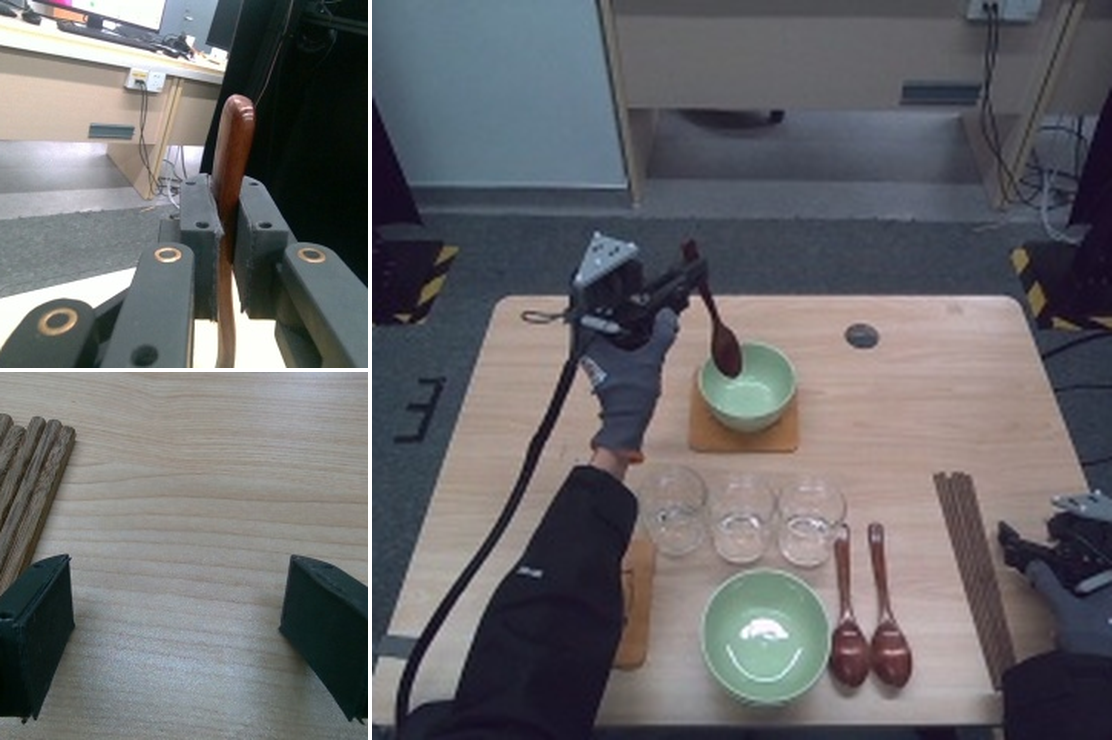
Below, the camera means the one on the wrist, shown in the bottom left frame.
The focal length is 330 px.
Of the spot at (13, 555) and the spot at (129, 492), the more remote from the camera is the spot at (129, 492).
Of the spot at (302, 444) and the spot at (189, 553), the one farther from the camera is the spot at (302, 444).
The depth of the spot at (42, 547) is 11.6 cm.
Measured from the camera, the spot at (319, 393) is 17.2 cm away.
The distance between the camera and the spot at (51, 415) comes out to 15.1 cm.
